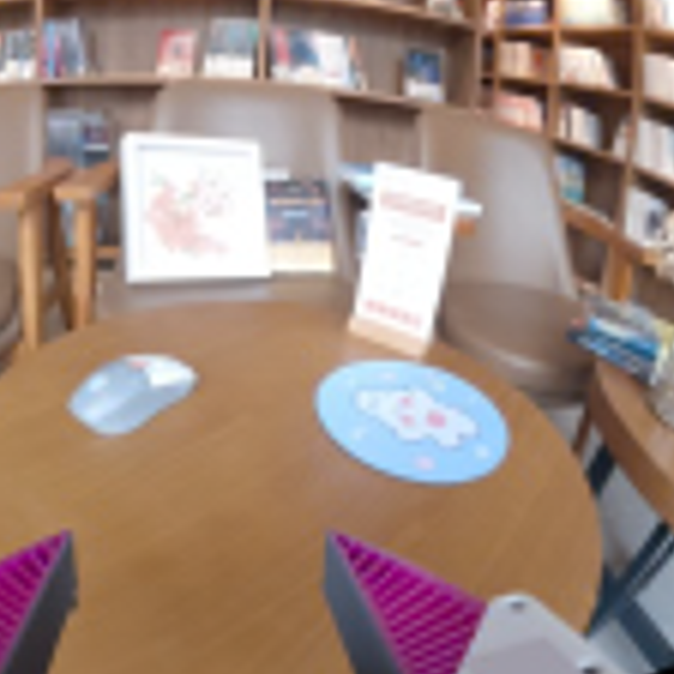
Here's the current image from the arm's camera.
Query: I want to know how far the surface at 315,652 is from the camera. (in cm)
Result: Looks like 27.9 centimeters.
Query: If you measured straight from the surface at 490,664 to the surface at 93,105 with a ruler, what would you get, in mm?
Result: It comes to 2352 millimeters.
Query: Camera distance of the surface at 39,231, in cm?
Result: Approximately 83.9 centimeters.
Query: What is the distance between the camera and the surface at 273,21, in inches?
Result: 75.7 inches.
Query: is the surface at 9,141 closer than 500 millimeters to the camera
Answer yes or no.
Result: No.
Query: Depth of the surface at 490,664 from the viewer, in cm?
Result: 8.5 centimeters from the camera.
